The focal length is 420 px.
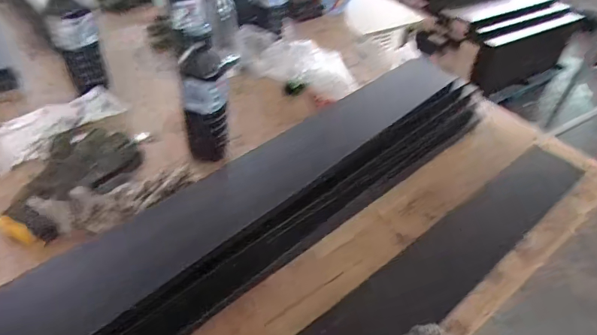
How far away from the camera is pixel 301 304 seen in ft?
1.635

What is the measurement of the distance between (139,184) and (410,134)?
407 mm

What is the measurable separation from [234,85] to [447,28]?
1.505m

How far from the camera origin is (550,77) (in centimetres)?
200.3

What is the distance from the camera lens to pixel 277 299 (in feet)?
1.659

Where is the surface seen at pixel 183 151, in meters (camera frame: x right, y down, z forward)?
(-0.181, -0.025, 0.659)

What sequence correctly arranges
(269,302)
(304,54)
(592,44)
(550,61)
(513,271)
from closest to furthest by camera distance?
1. (269,302)
2. (513,271)
3. (304,54)
4. (592,44)
5. (550,61)

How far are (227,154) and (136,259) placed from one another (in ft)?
0.736

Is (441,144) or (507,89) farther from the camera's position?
(507,89)

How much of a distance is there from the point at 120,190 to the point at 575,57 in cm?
203.9

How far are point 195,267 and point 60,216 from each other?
8.73 inches

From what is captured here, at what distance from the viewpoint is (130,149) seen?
2.169 ft

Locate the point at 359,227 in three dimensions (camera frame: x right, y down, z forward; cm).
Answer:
(8.7, 8.6, 60.6)

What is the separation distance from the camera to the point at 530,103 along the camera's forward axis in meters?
2.131

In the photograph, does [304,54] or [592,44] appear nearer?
[304,54]

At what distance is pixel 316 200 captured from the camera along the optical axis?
517mm

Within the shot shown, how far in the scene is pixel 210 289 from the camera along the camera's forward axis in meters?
0.440

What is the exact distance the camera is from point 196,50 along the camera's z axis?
0.548m

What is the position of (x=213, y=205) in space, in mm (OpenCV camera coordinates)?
(-101, 45, 495)

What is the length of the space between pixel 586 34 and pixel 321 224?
6.041 feet

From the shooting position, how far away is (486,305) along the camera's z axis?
50.7cm

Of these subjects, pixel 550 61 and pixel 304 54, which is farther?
pixel 550 61

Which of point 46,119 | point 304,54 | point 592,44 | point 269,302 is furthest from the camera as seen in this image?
point 592,44
